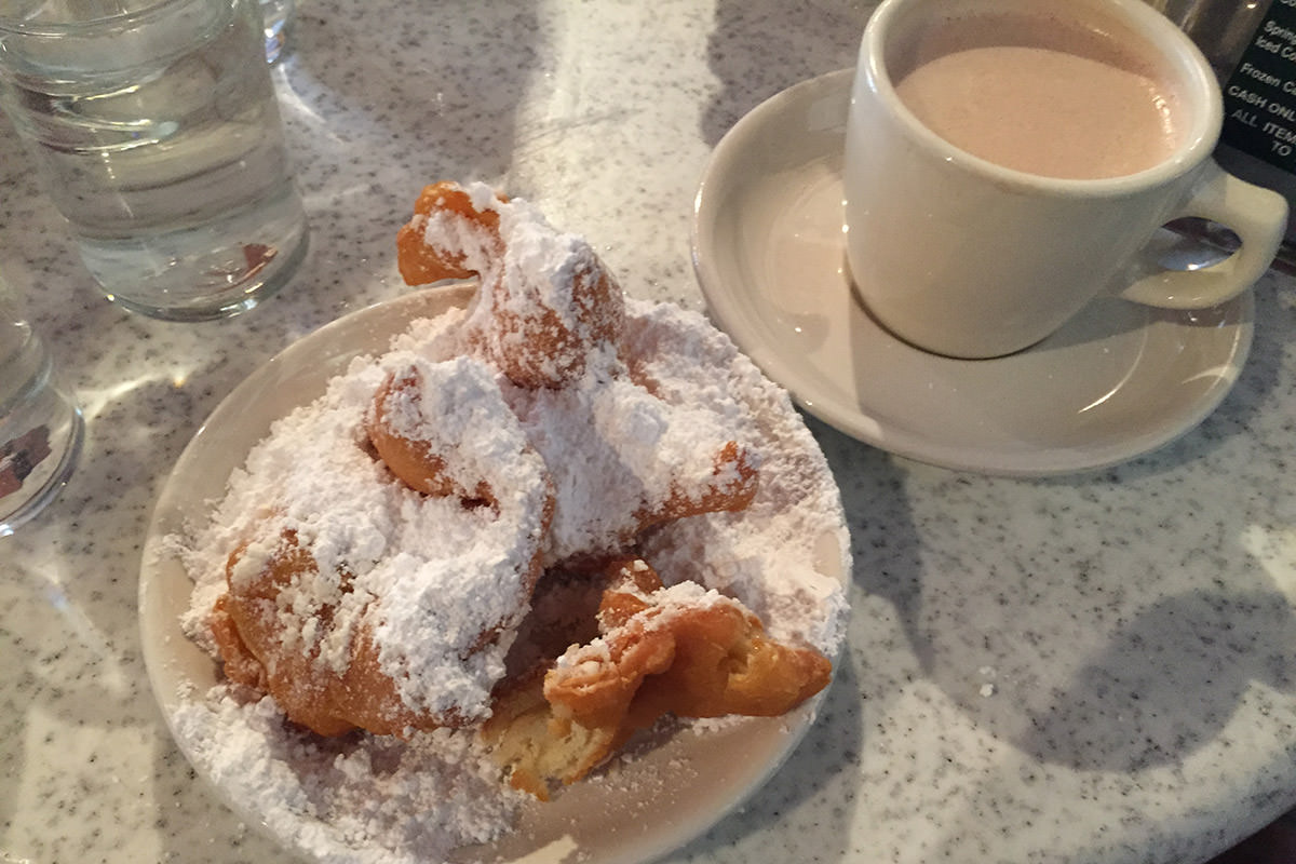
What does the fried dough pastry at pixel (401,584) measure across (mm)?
I'd say 61 millimeters.
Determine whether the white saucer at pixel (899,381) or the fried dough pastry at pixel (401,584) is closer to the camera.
The closer one is the fried dough pastry.
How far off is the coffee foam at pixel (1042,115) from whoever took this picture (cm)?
Maybe 34.5 centimeters.
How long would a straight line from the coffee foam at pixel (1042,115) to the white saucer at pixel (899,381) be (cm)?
Just about 7.8 centimeters.
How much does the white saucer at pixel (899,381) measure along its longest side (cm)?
Estimated 14.2 centimeters.
